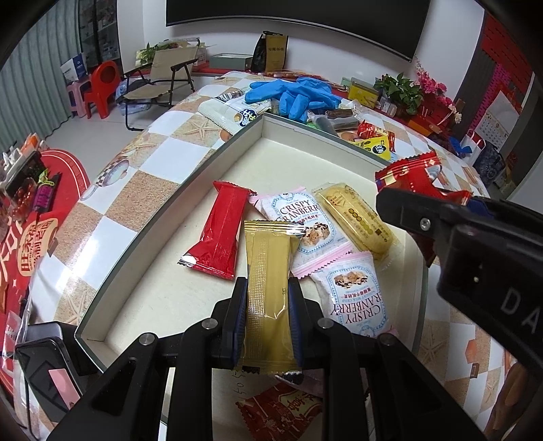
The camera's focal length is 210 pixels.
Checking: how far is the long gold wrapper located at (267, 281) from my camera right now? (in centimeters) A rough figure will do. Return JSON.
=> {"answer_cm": 11}
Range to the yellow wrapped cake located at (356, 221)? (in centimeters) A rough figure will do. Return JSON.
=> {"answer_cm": 17}
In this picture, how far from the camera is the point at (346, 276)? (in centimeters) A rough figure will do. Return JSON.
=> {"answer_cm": 13}
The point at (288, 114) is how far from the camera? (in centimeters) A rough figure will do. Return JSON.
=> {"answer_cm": 26}
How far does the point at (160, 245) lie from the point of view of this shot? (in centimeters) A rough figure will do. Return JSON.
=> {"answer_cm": 15}
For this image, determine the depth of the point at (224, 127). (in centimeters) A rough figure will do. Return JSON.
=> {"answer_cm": 25}
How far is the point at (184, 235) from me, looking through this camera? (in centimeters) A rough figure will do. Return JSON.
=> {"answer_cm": 16}
